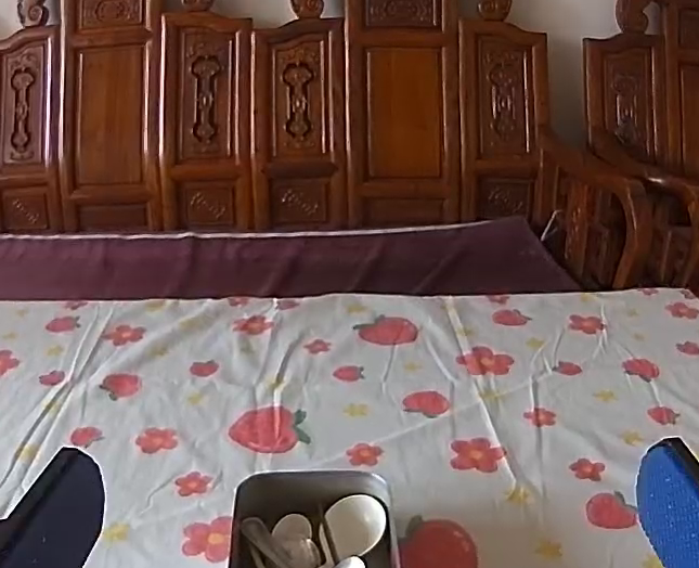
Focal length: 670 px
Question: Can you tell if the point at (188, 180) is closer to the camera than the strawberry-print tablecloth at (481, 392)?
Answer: No

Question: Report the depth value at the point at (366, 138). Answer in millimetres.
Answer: Seen from the camera, the point at (366, 138) lies at a depth of 1516 millimetres.

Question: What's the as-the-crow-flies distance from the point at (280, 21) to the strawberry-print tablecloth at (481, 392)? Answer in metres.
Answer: The point at (280, 21) and the strawberry-print tablecloth at (481, 392) sit about 1.128 metres from each other.

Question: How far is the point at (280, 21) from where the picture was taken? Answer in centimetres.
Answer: Relative to the camera, the point at (280, 21) sits at a depth of 150.7 centimetres.

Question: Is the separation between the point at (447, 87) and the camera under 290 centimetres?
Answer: Yes

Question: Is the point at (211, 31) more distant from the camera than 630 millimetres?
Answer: Yes

